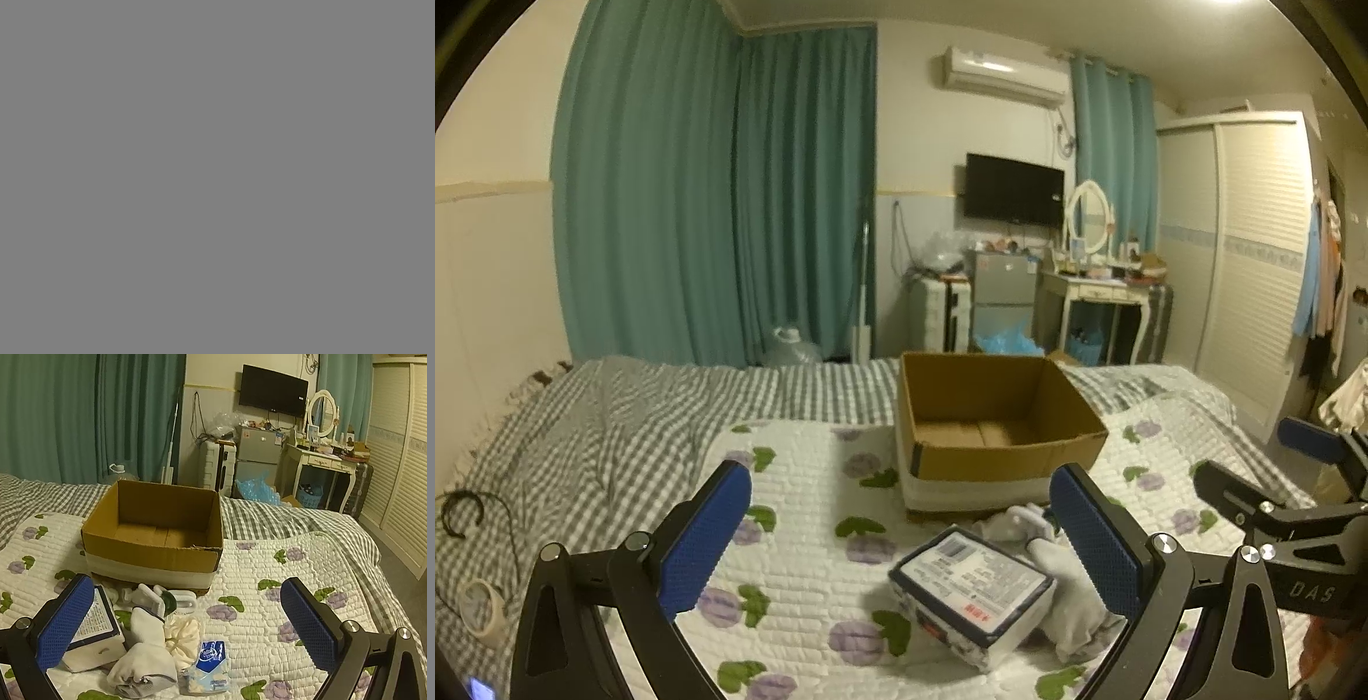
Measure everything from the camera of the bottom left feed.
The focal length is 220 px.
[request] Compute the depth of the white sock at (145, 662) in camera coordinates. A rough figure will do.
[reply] Somewhere near 19 cm.
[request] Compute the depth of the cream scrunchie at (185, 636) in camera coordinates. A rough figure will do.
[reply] Somewhere near 26 cm.
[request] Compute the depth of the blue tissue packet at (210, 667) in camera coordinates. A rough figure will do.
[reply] Somewhere near 25 cm.
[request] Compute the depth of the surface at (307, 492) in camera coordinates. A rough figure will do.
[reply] Somewhere near 215 cm.
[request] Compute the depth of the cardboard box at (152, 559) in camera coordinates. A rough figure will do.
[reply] Somewhere near 31 cm.
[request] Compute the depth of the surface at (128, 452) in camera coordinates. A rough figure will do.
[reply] Somewhere near 214 cm.
